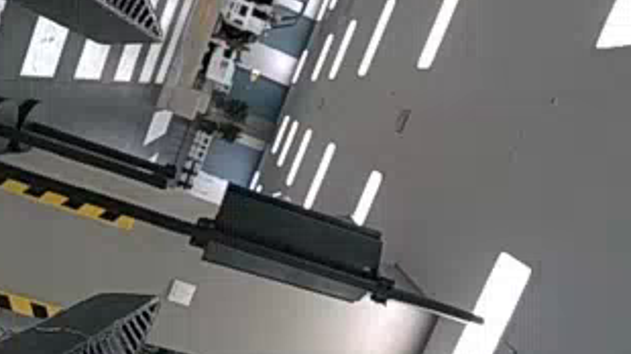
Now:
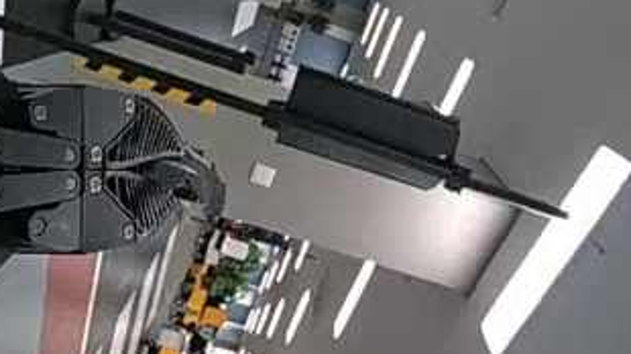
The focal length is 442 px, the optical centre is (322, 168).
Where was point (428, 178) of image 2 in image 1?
[355, 290]
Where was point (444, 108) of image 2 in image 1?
[357, 216]
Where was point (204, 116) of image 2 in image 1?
[120, 233]
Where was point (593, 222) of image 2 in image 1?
[504, 324]
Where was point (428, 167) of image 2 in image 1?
[355, 280]
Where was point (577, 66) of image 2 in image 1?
[472, 180]
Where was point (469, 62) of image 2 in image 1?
[377, 173]
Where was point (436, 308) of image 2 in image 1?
out of view
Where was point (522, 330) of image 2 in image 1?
out of view
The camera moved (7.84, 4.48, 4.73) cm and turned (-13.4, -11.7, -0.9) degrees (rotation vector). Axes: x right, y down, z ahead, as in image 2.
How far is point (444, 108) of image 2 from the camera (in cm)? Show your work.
Same point in image 1: (357, 216)
Lens distortion: small
With the camera's turn undone = (357, 216) rotated by (13.4, 11.7, 0.9) degrees = (451, 113)
Shift in x = 451 − 444 = 7 px, too small to triangulate
Depth by eye ≈ 444.2 cm
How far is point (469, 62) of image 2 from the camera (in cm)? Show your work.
Same point in image 1: (377, 173)
Lens distortion: small
With the camera's turn undone = (377, 173) rotated by (13.4, 11.7, 0.9) degrees = (476, 67)
Shift in x = 476 − 469 = 7 px, too small to triangulate
Depth by eye ≈ 419.1 cm
